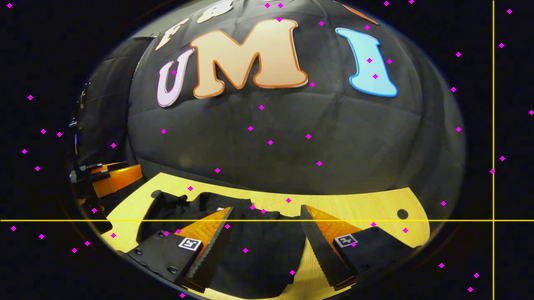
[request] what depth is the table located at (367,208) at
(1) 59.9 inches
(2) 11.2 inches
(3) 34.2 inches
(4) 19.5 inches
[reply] 2
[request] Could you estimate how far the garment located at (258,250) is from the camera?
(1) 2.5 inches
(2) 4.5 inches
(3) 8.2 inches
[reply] 3
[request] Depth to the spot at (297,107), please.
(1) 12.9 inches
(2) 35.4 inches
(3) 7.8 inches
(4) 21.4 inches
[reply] 1
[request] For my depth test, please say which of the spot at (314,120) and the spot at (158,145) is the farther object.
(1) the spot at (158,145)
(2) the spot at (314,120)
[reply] 1
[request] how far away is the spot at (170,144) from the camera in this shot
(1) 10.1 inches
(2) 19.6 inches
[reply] 2
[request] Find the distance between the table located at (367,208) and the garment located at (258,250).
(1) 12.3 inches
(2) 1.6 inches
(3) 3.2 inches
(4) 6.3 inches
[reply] 1
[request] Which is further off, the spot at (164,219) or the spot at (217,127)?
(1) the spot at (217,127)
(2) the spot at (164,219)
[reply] 1
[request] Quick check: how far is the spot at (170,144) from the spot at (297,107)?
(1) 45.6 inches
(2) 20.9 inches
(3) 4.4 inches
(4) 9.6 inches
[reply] 2
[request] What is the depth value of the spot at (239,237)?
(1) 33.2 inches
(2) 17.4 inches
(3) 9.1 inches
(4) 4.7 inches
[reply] 3
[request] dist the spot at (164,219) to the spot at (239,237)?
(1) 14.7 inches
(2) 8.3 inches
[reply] 2
